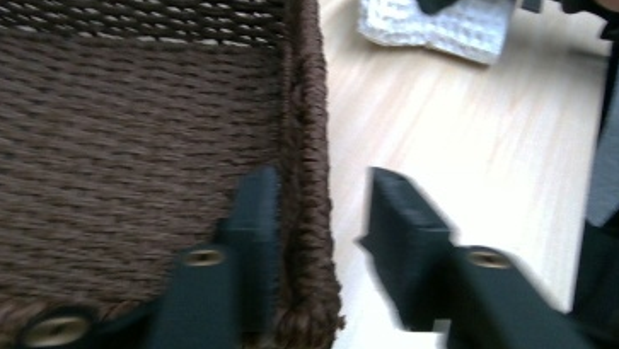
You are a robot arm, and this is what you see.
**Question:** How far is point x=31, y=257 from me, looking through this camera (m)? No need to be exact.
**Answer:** 0.20

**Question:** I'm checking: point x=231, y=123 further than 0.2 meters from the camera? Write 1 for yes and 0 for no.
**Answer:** 1

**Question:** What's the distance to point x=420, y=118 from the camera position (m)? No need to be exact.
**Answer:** 0.30

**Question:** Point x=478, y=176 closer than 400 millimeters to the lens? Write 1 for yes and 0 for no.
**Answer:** 1

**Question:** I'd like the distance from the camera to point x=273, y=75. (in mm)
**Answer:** 296

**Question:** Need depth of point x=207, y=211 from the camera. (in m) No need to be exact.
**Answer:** 0.23

